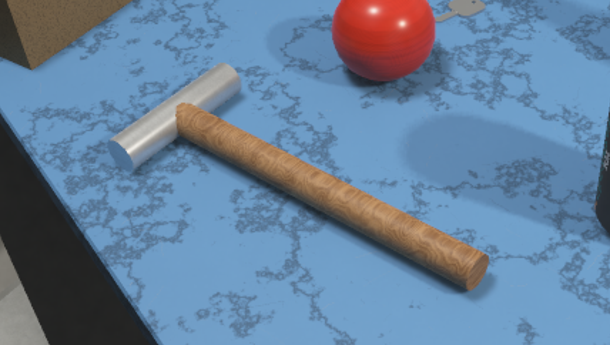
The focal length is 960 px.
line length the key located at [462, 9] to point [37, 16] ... 34.6 cm
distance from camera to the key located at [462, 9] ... 80.7 cm
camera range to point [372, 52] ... 70.4 cm
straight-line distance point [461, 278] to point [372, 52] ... 20.5 cm
